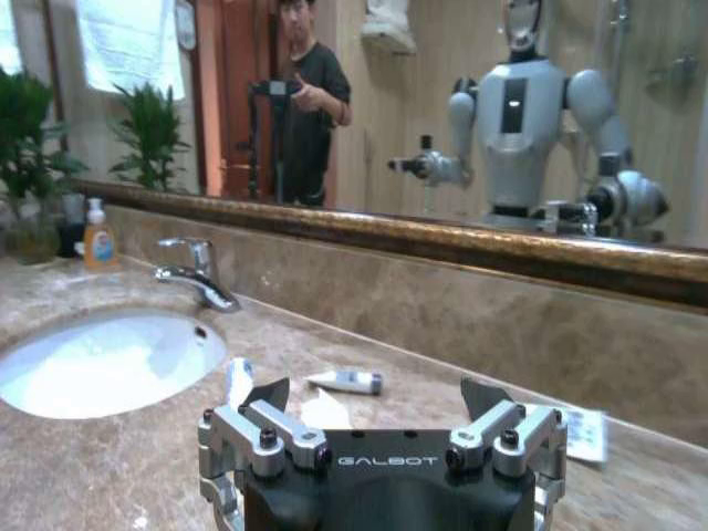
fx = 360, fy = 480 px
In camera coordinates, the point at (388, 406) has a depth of 51.1 cm.
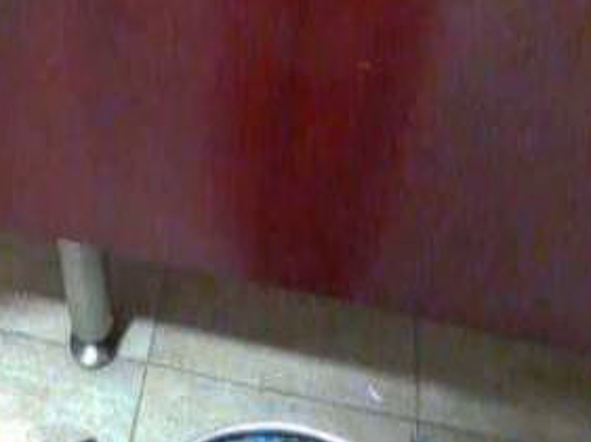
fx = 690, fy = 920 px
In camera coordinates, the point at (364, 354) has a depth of 80.9 cm.
